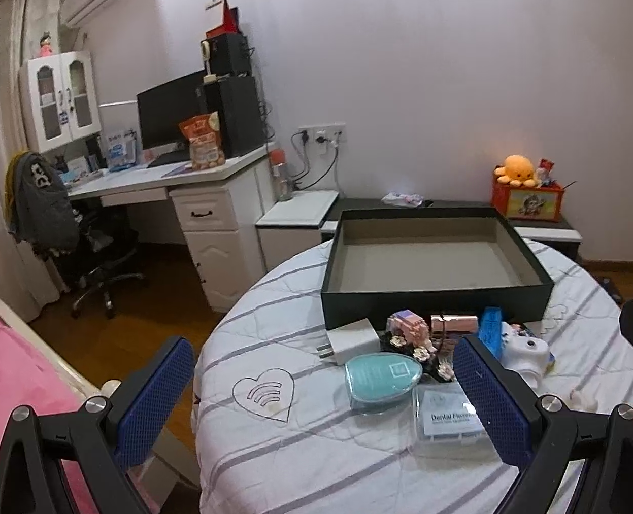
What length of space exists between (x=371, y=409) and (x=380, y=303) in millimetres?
116

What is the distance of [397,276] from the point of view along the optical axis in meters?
0.438

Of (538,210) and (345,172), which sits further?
(345,172)

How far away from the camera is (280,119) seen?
1484 mm

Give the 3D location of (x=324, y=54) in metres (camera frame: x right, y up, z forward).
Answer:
(0.036, 0.953, 1.253)

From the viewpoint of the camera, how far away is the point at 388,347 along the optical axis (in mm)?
303

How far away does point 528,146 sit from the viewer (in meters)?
1.197

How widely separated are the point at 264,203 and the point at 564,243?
1.386m

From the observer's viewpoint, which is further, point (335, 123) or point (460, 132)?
point (335, 123)

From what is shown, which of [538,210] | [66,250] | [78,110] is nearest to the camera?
[538,210]

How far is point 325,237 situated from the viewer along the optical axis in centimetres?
133.8

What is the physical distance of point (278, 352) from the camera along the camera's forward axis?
1.100 ft

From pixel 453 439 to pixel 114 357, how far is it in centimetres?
159.7

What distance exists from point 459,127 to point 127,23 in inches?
84.94

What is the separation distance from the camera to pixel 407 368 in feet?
0.868

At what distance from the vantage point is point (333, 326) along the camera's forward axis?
36.0cm

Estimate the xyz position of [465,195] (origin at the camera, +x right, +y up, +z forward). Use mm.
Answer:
(745, 306, 1421)

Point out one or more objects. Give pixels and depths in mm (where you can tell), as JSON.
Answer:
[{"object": "clear dental flosser box", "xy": [450, 426]}, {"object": "empty dark box", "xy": [434, 304], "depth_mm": 320}, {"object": "striped white cloth", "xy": [328, 472], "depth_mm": 209}, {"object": "pink block toy", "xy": [409, 327], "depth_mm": 292}, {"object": "office chair", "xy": [84, 248], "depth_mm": 1436}, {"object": "monitor", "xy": [170, 116], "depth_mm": 1444}]
